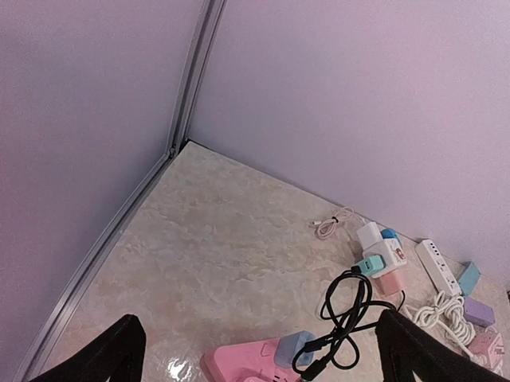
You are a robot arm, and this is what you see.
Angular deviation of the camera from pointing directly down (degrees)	48
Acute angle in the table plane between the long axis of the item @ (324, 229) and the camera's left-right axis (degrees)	30
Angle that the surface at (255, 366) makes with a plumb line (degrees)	79
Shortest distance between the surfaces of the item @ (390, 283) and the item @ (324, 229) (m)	0.12
